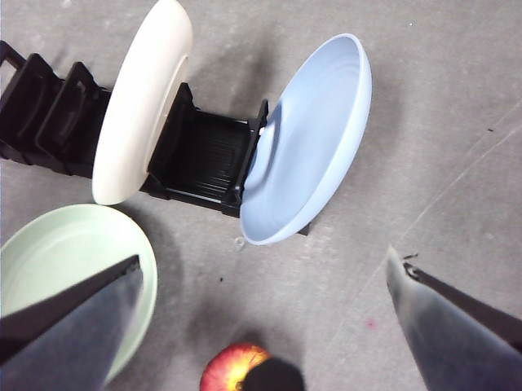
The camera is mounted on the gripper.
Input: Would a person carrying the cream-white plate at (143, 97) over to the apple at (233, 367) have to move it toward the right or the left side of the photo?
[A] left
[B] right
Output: [B] right
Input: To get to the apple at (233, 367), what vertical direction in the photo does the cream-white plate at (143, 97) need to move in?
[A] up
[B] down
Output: [B] down
